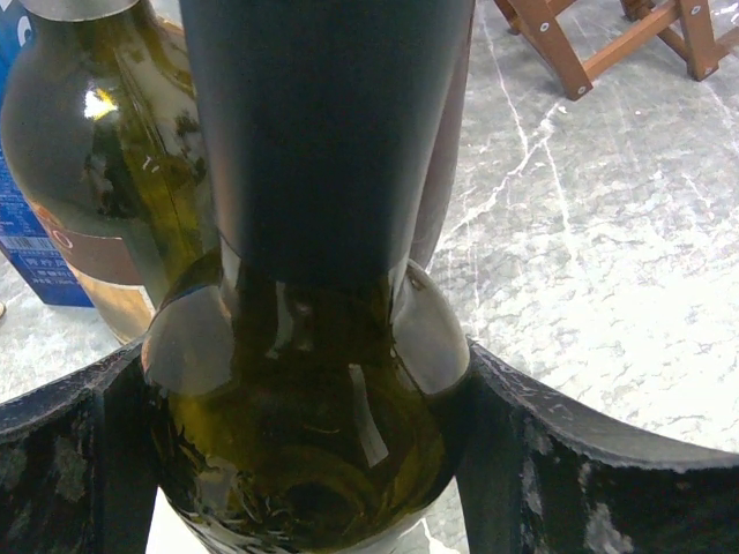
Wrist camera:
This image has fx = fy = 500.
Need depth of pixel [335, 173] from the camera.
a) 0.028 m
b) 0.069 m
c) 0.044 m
b) 0.069 m
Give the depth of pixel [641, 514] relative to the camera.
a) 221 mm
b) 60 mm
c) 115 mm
b) 60 mm
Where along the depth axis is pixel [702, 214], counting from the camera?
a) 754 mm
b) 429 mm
b) 429 mm
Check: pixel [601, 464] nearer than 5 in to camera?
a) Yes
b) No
a) Yes
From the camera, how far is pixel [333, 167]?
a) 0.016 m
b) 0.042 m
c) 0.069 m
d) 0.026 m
c) 0.069 m
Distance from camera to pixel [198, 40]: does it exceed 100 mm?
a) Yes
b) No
b) No
